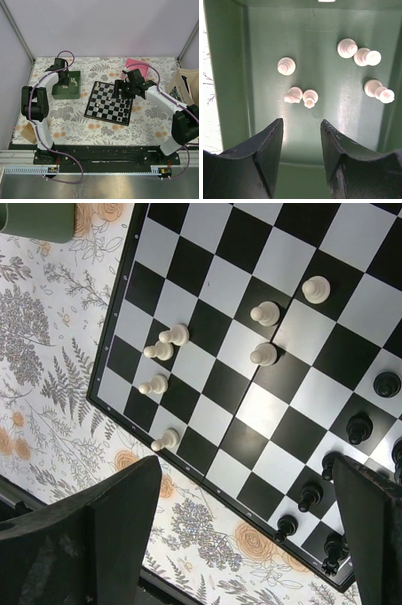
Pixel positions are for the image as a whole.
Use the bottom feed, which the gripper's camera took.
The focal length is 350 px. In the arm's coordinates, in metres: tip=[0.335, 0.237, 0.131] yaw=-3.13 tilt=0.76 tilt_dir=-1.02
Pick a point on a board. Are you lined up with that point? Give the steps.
Board: at (316, 394)
Spot straight below the gripper: (311, 416)
Error right in the picture: about 0.003 m
Error up in the picture: about 0.016 m
Picture right, in the arm's axes = (cos(yaw), sin(yaw)) = (cos(-3.13), sin(-3.13)) = (-1.000, -0.012)
Picture up, in the arm's axes = (-sin(yaw), cos(yaw)) = (0.012, -1.000)
Move = error right * picture right + error up * picture up = 0.003 * (-1.000, -0.012) + 0.016 * (0.012, -1.000) = (-0.003, -0.016) m
Target = tip + move = (0.335, 0.237) + (-0.003, -0.016) = (0.332, 0.221) m
Distance to move = sqrt((-0.003)^2 + (-0.016)^2) = 0.016 m
Lined up (within 0.02 m)? 0.016 < 0.02, so yes
